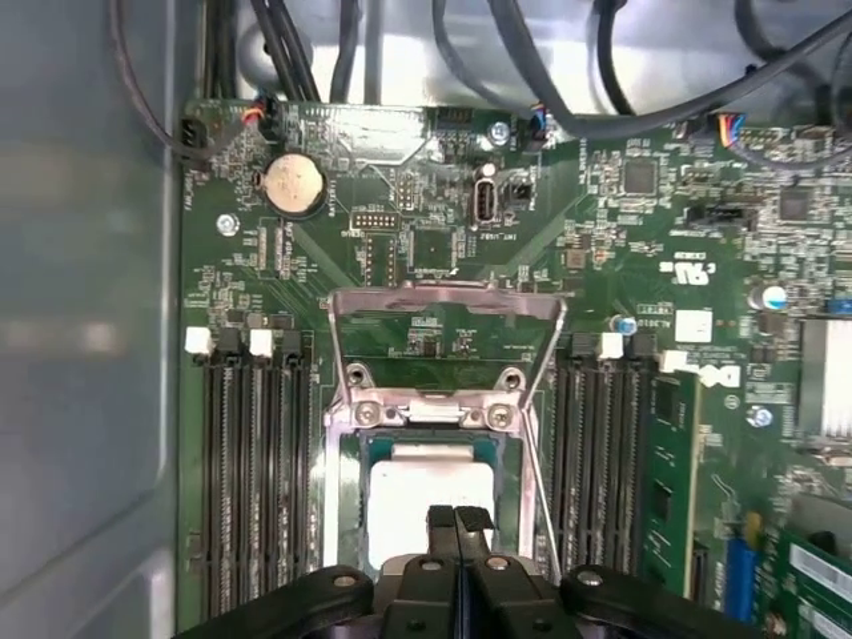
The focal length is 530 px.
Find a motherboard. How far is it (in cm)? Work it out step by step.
Location: (583, 340)
Edge pixels: (181, 365), (841, 372)
Size in the image = √((841 − 181)² + (372 − 365)²) = 660 px
True size ≈ 23.5 cm
Distance from the camera = focal length × true size ÷ size in the image = 530 × 23.5 ÷ 660 = 18.9 cm
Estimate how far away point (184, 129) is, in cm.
17.5
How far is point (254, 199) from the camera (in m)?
0.186
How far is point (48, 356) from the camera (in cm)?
12.2
